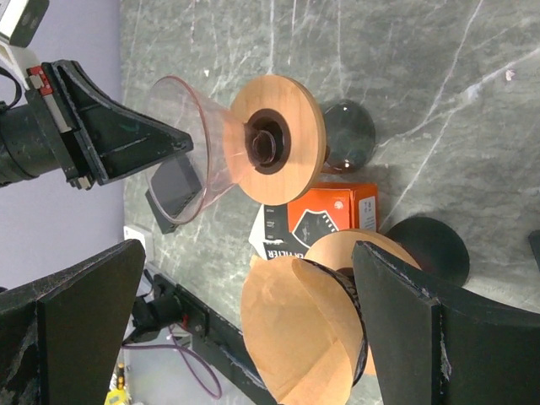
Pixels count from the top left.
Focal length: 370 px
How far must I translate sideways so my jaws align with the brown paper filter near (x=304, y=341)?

3.8 centimetres right

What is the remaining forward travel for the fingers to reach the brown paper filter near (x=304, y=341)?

1.8 centimetres

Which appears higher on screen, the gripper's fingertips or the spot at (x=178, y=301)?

the gripper's fingertips

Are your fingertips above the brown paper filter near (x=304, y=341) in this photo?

yes

